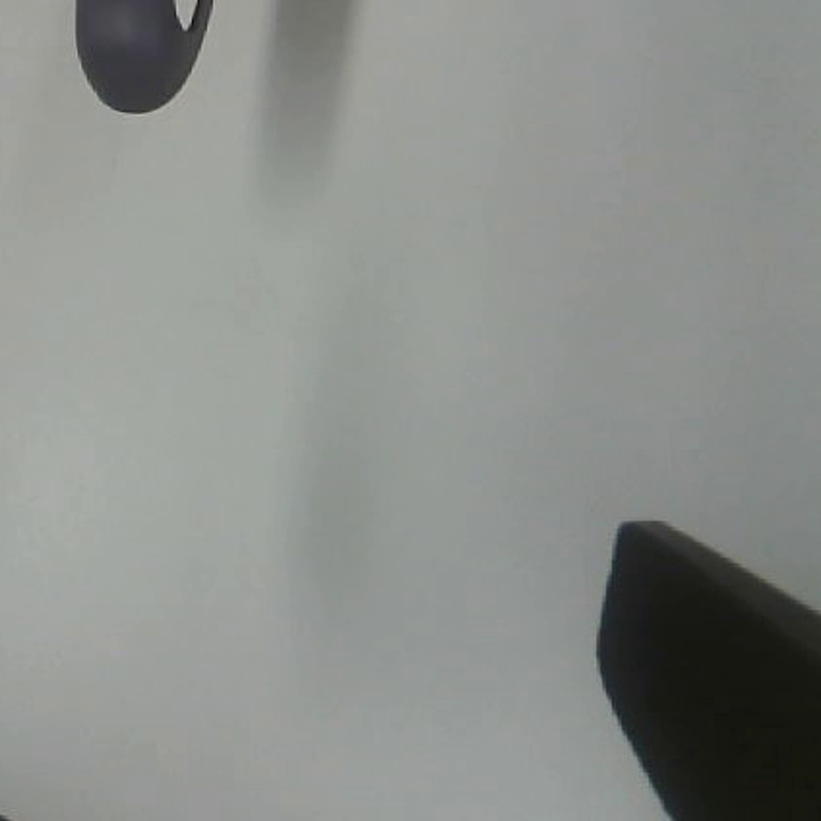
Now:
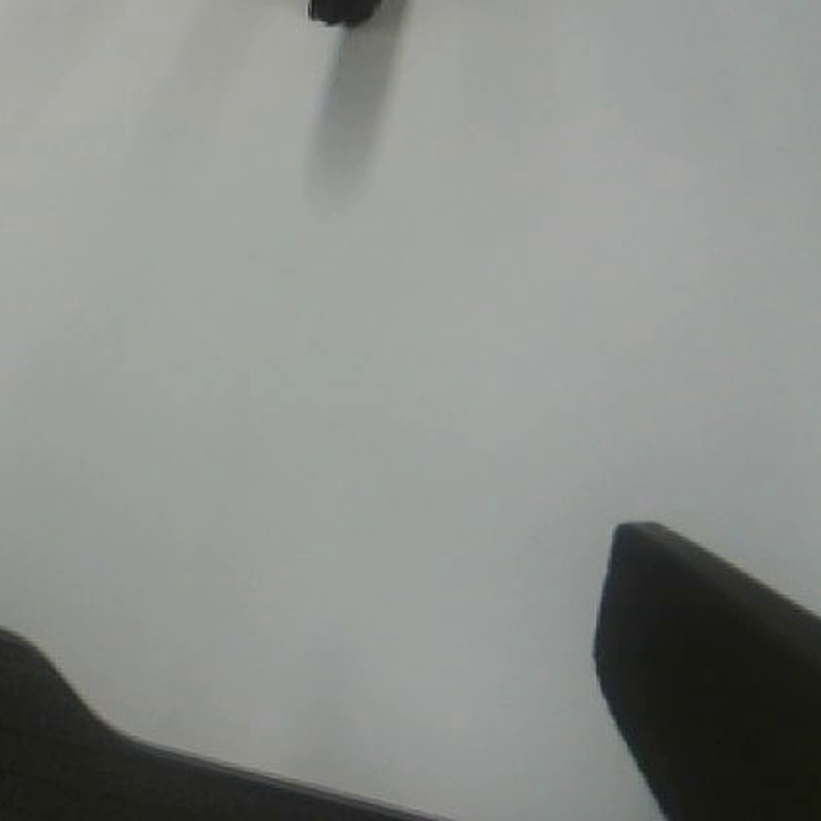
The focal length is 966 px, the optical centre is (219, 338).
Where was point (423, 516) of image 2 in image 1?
[412, 648]
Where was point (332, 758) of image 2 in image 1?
out of view
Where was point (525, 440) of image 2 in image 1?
[526, 542]
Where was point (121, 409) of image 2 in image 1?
[61, 541]
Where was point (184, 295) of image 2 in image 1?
[116, 377]
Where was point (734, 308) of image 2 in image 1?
[782, 336]
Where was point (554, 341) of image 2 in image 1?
[561, 403]
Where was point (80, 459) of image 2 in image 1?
[25, 610]
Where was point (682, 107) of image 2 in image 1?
[738, 15]
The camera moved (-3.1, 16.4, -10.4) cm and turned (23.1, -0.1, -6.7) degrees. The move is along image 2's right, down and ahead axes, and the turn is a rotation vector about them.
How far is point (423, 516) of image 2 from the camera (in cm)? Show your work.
Match in image 1: (412, 648)
Lens distortion: small
Corrected for the turn = (412, 648) rotated by (-23.1, 0.1, 6.7) degrees = (391, 1203)
Disparity in y = 1203 - 516 = 687 px
Pixels from centre = 1203 - 338 = 865 px
Depth = (focal length * move down - pixels from centre * move ahead) / disparity = (966 * 16.4 - 865 * (-10.4)) / 687 = (15842.4 - (-8996)) / 687 = 24838.4 / 687 = 36.2 cm
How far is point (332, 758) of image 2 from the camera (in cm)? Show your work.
Match in image 1: out of view, so can't triangulate
Depth ≈ 31.9 cm
